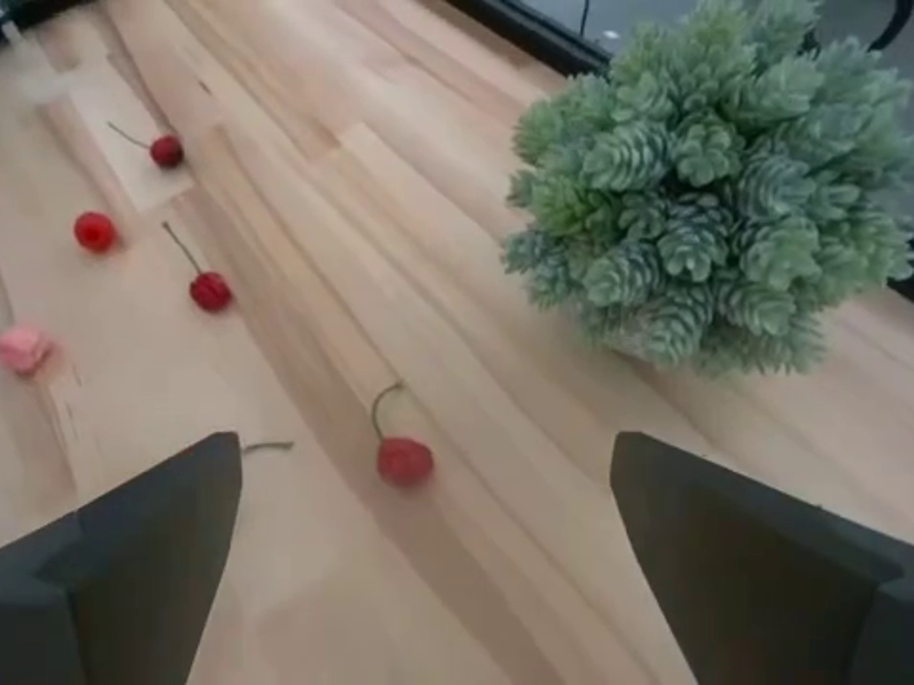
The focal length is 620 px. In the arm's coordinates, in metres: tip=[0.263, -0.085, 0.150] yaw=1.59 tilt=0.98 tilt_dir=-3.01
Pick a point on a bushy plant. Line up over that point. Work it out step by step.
Bushy plant: at (718, 181)
Going straight down, the gripper lands at: (476, 630)
Offset right in the picture ≈ 0.092 m
Offset up in the picture ≈ 0.110 m
Picture right, in the arm's axes = (cos(yaw), sin(yaw)) = (cos(1.59), sin(1.59)) = (-0.019, 1.000)
Picture up, in the arm's axes = (-sin(yaw), cos(yaw)) = (-1.000, -0.019)
Move = offset right × picture right + offset up × picture up = 0.092 × (-0.019, 1.000) + 0.110 × (-1.000, -0.019) = (-0.112, 0.090) m
Target = tip + move = (0.263, -0.085) + (-0.112, 0.090) = (0.151, 0.005) m
Distance to move = √((-0.112)² + 0.090²) = 0.144 m
Lined up to begin with (within 0.02 m)? 0.144 ≥ 0.02, so no
